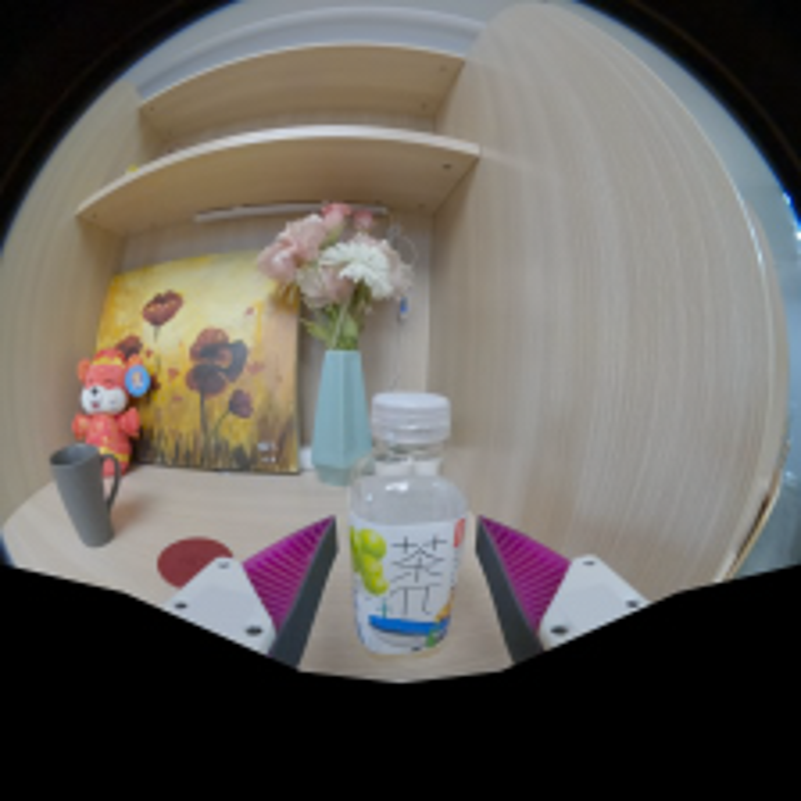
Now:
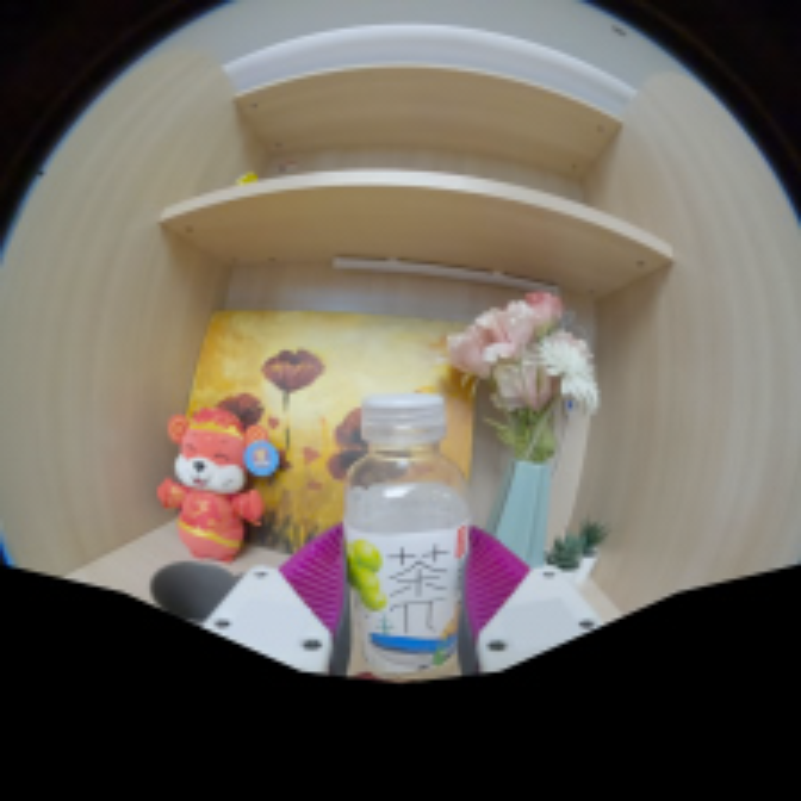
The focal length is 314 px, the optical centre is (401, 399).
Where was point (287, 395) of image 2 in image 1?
[158, 328]
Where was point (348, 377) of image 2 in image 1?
[199, 305]
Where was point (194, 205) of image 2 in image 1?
[96, 197]
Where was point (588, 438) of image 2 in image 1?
[429, 341]
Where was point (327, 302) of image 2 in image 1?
[191, 251]
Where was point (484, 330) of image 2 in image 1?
[283, 241]
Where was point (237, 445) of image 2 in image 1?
[120, 371]
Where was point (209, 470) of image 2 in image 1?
[100, 394]
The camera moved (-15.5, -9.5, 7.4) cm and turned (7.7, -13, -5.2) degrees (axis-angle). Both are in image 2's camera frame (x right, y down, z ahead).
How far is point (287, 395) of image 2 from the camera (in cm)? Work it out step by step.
In image 1: (158, 328)
Lens distortion: too large to triangulate
Depth by eye ≈ 47.5 cm
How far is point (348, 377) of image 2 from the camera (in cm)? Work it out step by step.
In image 1: (199, 305)
Lens distortion: too large to triangulate
Depth by eye ≈ 47.7 cm
